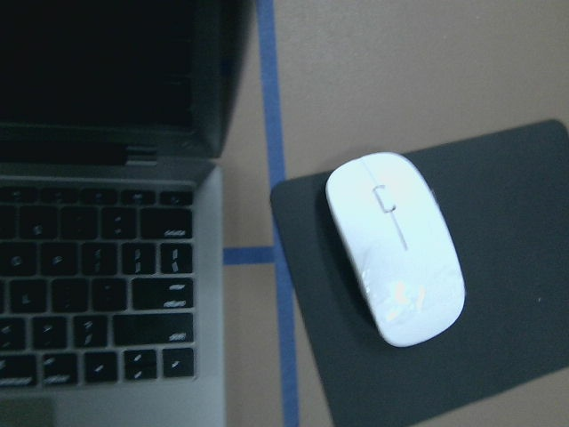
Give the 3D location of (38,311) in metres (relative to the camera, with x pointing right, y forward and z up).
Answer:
(-0.123, 0.206, -0.048)

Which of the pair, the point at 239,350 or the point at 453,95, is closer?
the point at 239,350

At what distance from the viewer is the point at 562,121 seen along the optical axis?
275mm

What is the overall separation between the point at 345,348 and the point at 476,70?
193 millimetres

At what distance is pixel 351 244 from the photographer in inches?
9.00

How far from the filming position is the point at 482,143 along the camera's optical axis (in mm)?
263

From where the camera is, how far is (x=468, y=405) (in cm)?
25.8

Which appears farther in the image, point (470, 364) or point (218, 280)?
point (470, 364)

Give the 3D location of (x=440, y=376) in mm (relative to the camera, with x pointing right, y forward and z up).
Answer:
(96, 255, -100)

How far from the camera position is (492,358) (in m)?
0.26

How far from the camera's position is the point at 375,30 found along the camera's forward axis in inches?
9.91

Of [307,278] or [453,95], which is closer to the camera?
[307,278]

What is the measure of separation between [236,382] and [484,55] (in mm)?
253

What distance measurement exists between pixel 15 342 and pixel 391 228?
0.665ft

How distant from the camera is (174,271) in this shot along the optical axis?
218 millimetres

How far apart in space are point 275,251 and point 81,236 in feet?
0.34

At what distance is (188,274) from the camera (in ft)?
0.72

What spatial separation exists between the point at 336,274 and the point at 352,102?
0.10m

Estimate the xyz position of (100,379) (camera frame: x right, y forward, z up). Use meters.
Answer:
(-0.094, 0.211, -0.084)

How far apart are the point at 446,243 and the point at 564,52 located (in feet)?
0.54

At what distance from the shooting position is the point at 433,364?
25.4 centimetres
